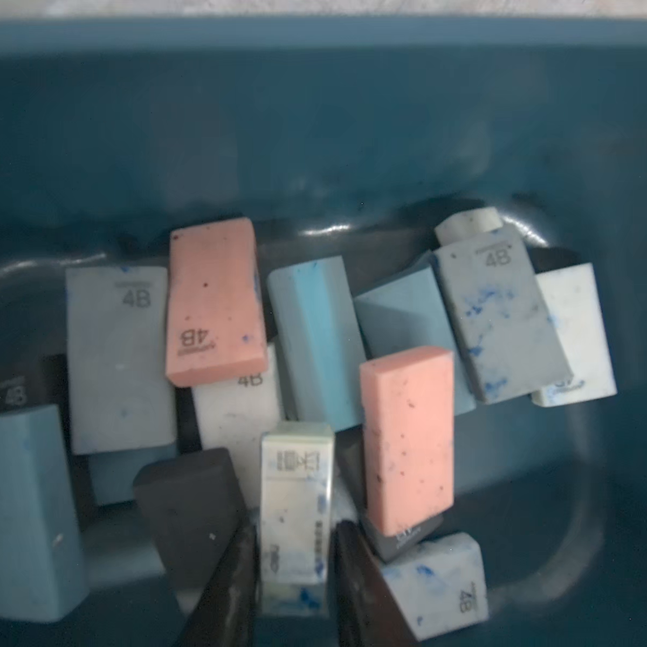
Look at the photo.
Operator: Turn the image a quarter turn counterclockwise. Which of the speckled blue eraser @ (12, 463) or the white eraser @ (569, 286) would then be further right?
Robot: the speckled blue eraser
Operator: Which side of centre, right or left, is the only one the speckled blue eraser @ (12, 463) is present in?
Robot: left
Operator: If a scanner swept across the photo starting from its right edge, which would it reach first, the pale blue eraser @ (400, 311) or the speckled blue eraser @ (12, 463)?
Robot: the pale blue eraser
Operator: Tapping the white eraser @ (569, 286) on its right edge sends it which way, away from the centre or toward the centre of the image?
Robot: toward the centre
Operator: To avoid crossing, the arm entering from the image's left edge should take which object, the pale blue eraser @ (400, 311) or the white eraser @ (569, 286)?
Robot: the pale blue eraser
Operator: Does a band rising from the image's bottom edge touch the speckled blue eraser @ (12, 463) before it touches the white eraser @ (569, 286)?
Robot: yes
